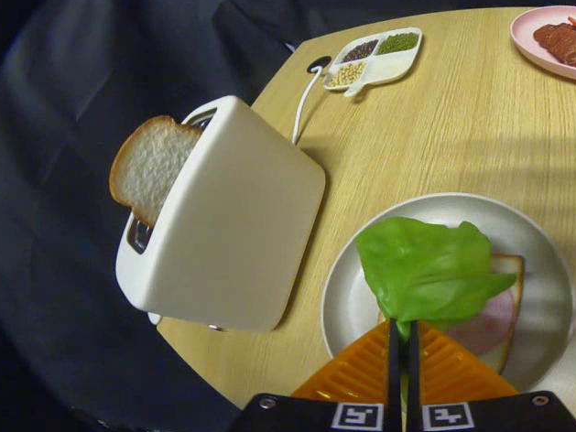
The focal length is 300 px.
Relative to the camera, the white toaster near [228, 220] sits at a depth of 24.9 centimeters.
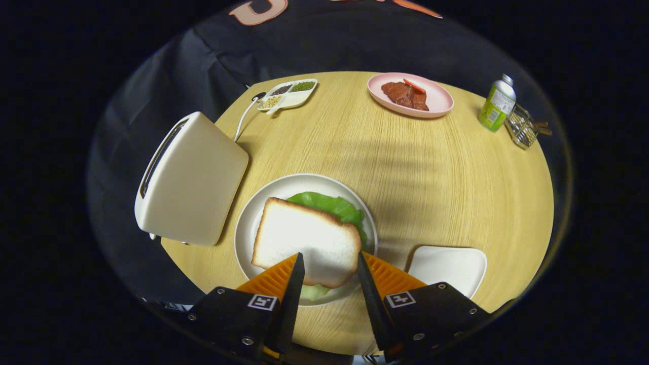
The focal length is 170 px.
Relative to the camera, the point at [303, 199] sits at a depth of 22.9 centimeters.
